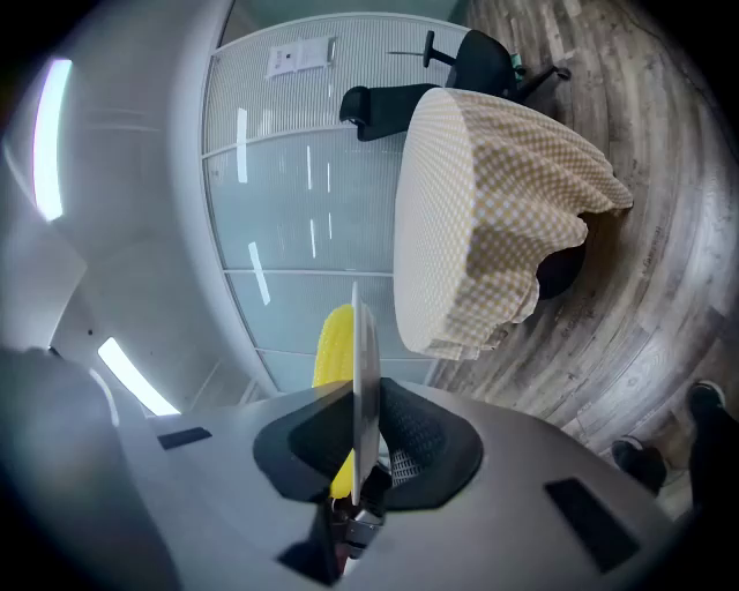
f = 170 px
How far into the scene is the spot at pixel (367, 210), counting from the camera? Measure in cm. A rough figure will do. 119
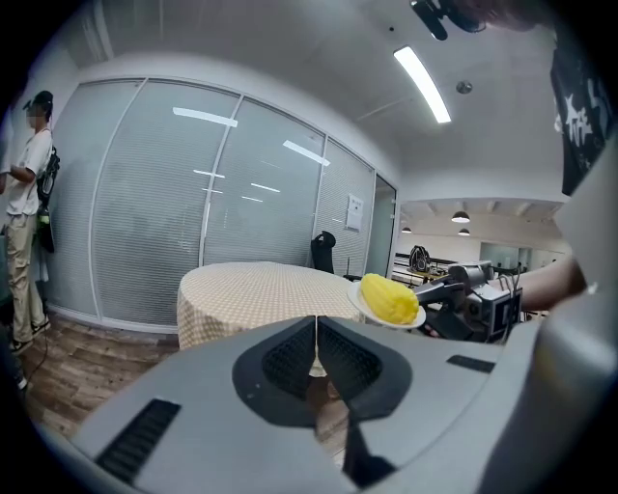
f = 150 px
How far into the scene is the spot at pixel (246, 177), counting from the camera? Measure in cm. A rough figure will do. 117
